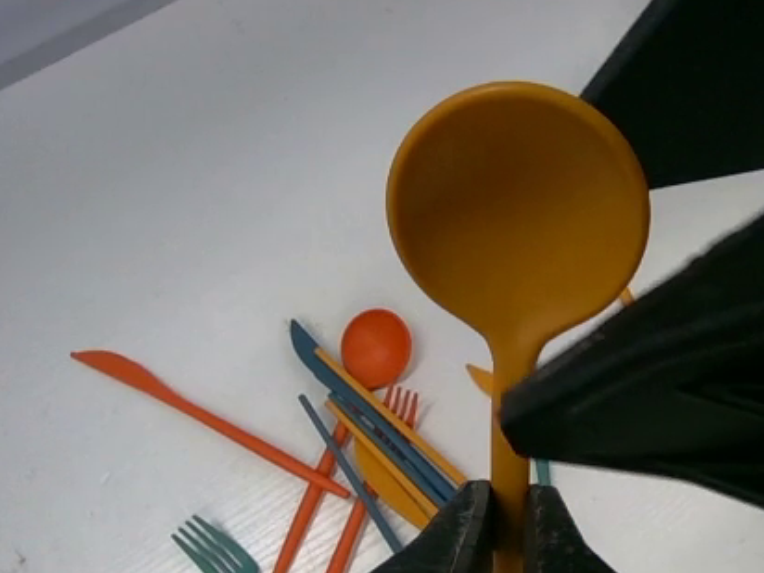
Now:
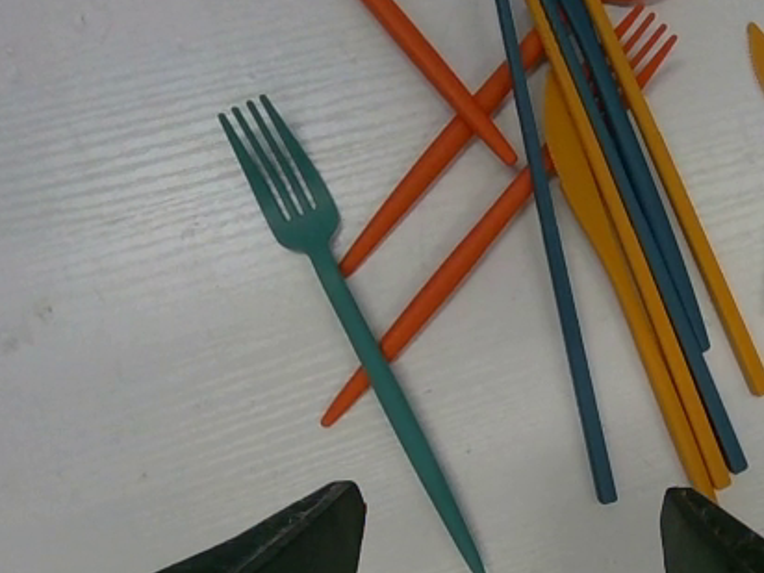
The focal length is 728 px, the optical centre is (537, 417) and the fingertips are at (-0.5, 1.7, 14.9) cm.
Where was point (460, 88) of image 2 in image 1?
[307, 468]
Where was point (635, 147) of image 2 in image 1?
[420, 460]
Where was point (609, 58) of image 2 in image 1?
[386, 419]
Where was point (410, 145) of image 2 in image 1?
[289, 510]
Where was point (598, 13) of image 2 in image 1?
[370, 399]
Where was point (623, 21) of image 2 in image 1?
[386, 397]
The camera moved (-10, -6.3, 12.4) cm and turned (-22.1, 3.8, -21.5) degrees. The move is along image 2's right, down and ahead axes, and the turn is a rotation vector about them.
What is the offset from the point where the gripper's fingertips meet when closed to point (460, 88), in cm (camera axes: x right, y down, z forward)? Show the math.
Match in image 1: (307, 468)
Lens distortion: small
Corrected for the turn = (307, 468) rotated by (22.1, -3.8, 21.5) degrees = (287, 74)
Disparity in x = 287 - 460 = -173 px
Pixels from centre = 287 - 537 = -250 px
Depth = (focal length * move right - pixels from centre * move ahead) / disparity = (728 * (-10) - (-250) * 12.4) / (-173) = (-7280 - (-3100)) / (-173) = -4180 / (-173) = 24.2 cm
Right of the camera = (x - centre x) * depth / focal length = (460 - 537) * 24.2 / 728 = -2.6 cm
Down from the camera = (y - centre y) * depth / focal length = (88 - 417) * 24.2 / 728 = -10.9 cm
From the fingertips = (right, down, depth) - fingertips = (-2.6, -10.9, 24.2) - (-0.5, 1.7, 14.9) = (-2.1, -12.6, 9.3) cm
Between the fingers? no
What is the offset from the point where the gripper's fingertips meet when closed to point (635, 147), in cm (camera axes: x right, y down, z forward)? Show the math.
Match in image 1: (420, 460)
Lens distortion: small
Corrected for the turn = (420, 460) rotated by (22.1, -3.8, 21.5) degrees = (408, 115)
Disparity in x = 408 - 635 = -227 px
Pixels from centre = 408 - 537 = -129 px
Depth = (focal length * move right - pixels from centre * move ahead) / disparity = (728 * (-10) - (-129) * 12.4) / (-227) = (-7280 - (-1599.6)) / (-227) = -5680.4 / (-227) = 25.0 cm
Right of the camera = (x - centre x) * depth / focal length = (635 - 537) * 25.0 / 728 = 3.4 cm
Down from the camera = (y - centre y) * depth / focal length = (147 - 417) * 25.0 / 728 = -9.3 cm
From the fingertips = (right, down, depth) - fingertips = (3.4, -9.3, 25.0) - (-0.5, 1.7, 14.9) = (3.9, -11.0, 10.1) cm
Between the fingers? no
